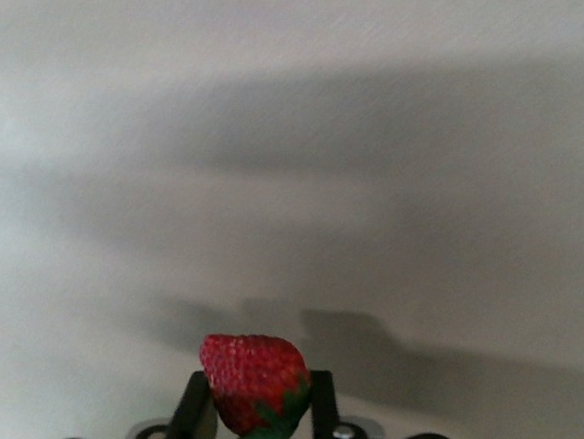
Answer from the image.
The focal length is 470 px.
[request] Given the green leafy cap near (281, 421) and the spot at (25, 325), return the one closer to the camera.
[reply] The green leafy cap near (281, 421).
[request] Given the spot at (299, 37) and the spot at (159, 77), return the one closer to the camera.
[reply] The spot at (299, 37).
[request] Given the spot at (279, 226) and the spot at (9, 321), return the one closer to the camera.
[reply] The spot at (279, 226).
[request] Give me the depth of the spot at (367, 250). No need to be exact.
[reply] 159 millimetres.
